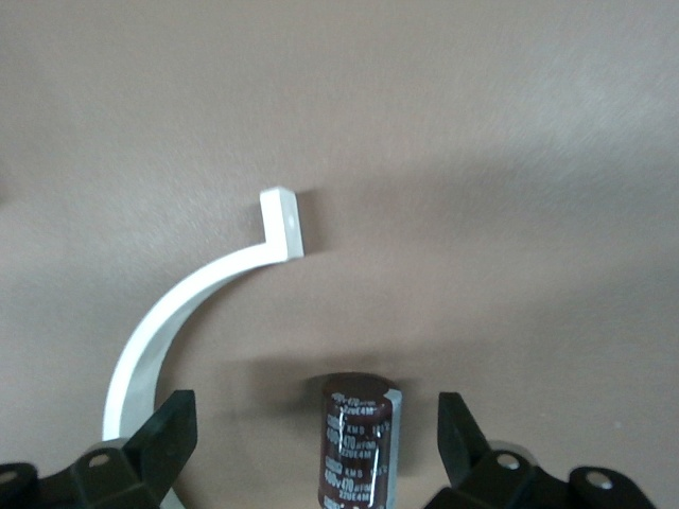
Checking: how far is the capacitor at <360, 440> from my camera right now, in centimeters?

14.3 cm

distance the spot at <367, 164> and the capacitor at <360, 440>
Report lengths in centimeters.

10.1 cm

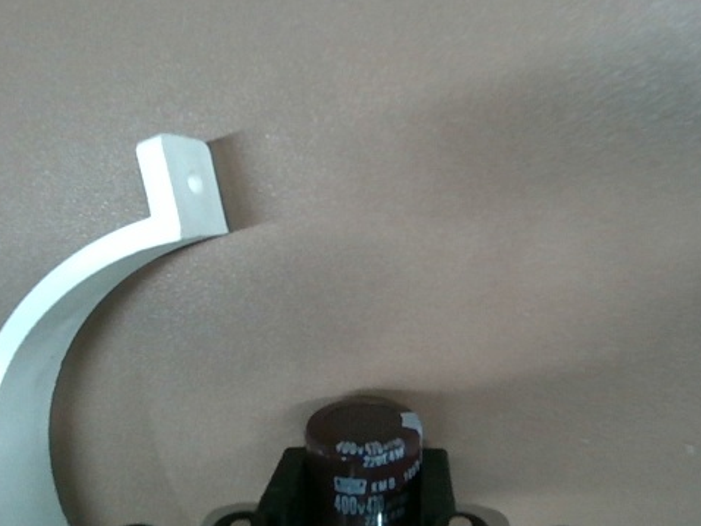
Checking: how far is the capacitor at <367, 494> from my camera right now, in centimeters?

13.0 cm

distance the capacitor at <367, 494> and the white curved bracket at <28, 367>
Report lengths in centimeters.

10.0 cm

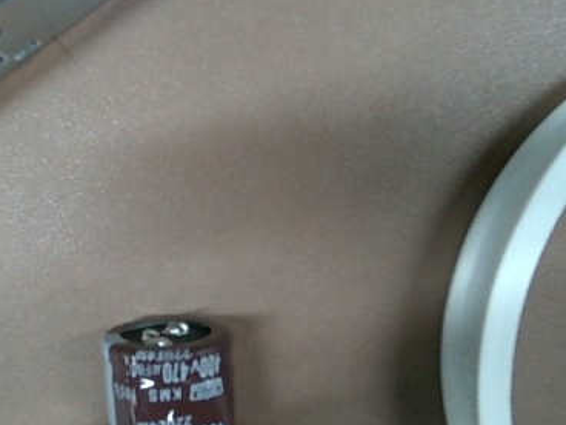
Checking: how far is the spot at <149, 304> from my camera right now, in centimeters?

14.8 cm

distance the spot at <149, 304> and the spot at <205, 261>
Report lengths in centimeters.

1.8 cm

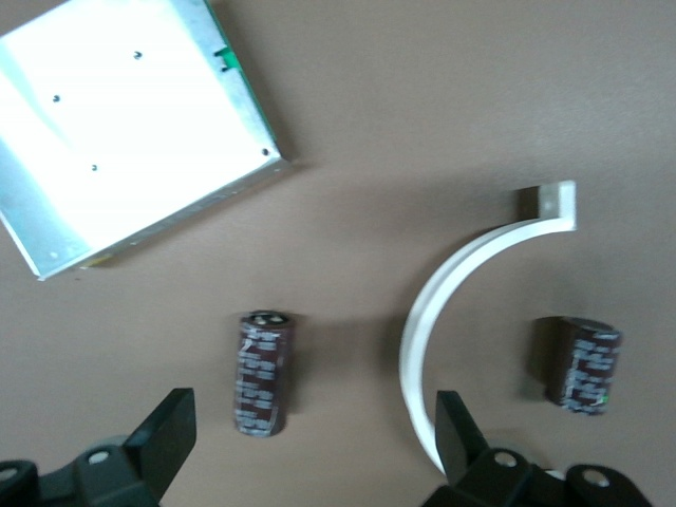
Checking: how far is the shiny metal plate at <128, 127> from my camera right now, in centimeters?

18.2 cm

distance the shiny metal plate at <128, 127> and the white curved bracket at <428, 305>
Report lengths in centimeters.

16.4 cm

